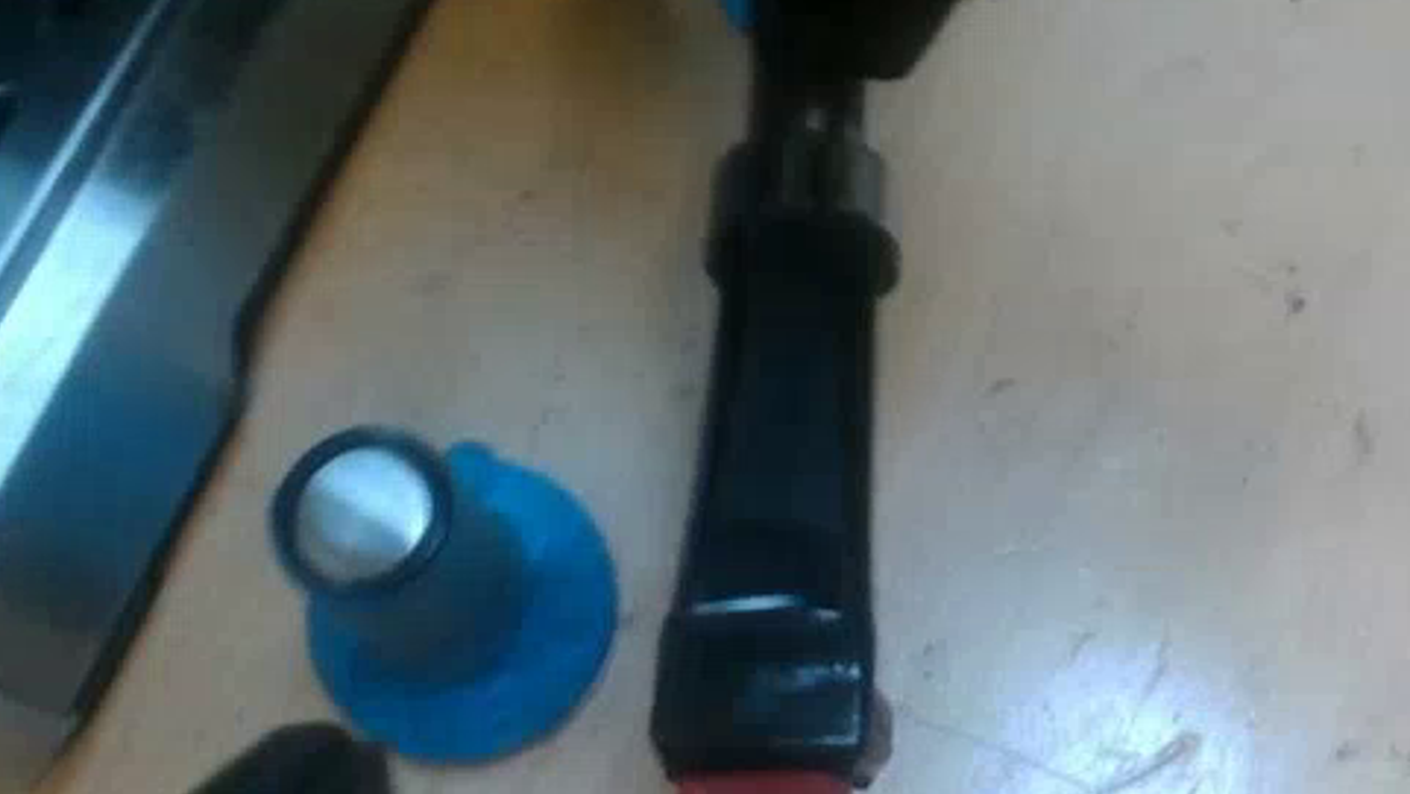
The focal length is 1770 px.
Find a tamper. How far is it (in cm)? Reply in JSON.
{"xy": [444, 602], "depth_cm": 25.1}
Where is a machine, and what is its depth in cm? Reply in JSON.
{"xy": [106, 171], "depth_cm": 27.2}
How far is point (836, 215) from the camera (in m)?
0.228
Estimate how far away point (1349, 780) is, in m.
0.294
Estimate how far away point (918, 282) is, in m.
0.322
